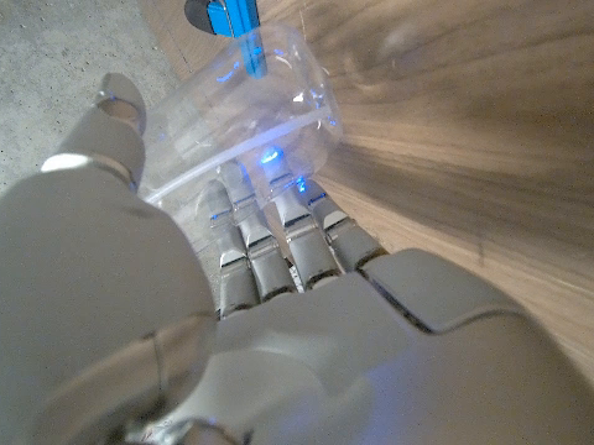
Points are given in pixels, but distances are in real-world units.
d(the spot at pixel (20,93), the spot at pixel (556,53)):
35in
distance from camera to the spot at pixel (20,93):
23in
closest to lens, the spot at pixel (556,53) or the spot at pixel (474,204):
the spot at pixel (556,53)
